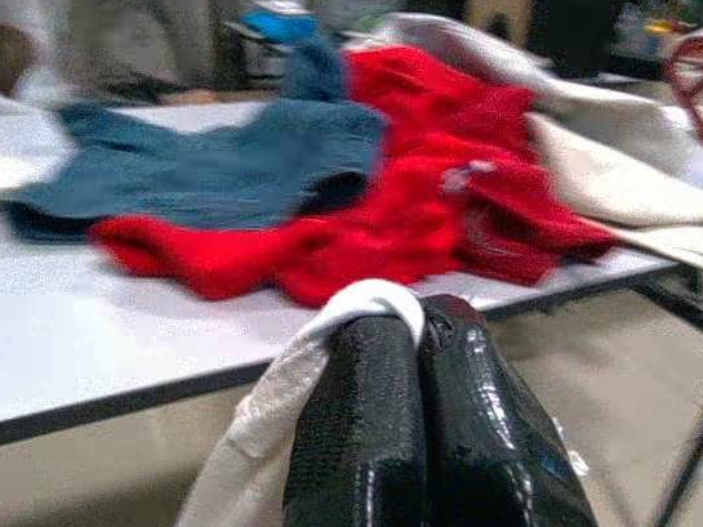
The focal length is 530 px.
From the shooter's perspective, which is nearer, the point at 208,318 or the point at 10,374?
the point at 10,374

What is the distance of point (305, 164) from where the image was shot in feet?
1.351

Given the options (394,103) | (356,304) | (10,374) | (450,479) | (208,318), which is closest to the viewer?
(450,479)

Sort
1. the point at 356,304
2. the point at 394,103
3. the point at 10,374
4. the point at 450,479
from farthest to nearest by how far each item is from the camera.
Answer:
the point at 394,103, the point at 10,374, the point at 356,304, the point at 450,479

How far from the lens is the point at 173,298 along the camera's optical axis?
349mm

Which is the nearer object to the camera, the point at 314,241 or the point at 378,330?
the point at 378,330

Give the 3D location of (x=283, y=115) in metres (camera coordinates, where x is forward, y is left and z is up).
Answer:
(0.469, 0.060, 0.130)

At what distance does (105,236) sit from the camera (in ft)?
1.203

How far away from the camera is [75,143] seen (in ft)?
2.055

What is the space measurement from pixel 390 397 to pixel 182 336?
272mm

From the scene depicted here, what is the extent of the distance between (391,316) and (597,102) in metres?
0.526

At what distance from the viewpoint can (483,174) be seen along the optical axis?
0.387m

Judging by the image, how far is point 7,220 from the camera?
1.362ft

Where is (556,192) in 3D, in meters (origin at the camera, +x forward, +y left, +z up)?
(0.468, -0.183, 0.063)

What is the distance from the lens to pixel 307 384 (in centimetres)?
8.7

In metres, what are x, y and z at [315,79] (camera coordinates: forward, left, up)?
(0.492, 0.033, 0.170)

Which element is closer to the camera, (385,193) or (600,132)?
(385,193)

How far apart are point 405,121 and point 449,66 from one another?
10.2 centimetres

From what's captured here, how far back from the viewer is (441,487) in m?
0.061

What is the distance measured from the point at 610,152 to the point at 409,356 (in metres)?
0.501

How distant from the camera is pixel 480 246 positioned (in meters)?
0.377

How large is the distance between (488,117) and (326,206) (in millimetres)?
229

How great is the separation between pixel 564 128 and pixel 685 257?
0.197m
